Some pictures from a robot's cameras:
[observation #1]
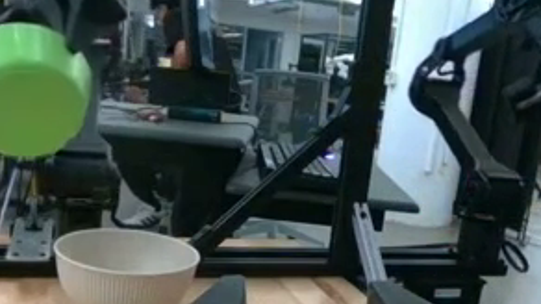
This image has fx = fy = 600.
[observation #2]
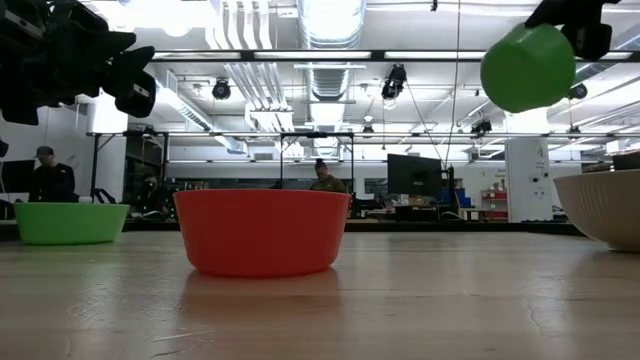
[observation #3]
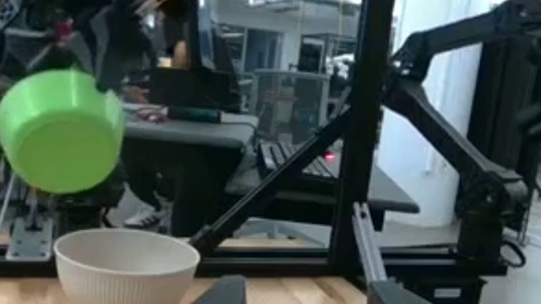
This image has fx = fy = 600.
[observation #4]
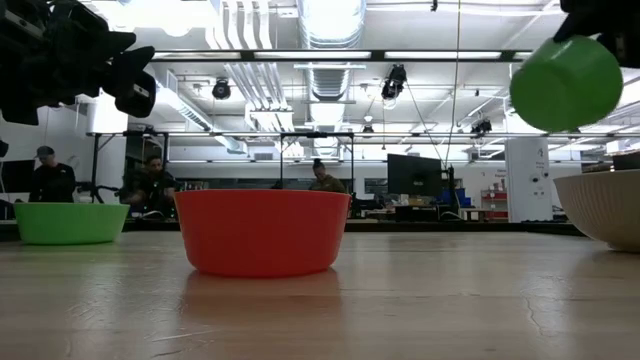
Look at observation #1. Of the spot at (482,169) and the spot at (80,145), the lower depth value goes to the spot at (80,145).
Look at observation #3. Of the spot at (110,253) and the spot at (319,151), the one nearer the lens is the spot at (110,253).
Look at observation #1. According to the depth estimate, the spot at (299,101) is 454.2 centimeters from the camera.
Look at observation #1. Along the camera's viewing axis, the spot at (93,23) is 54.3 centimeters out.
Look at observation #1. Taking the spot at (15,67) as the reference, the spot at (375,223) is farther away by 56.8 centimeters.
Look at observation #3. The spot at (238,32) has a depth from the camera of 464.1 centimeters.
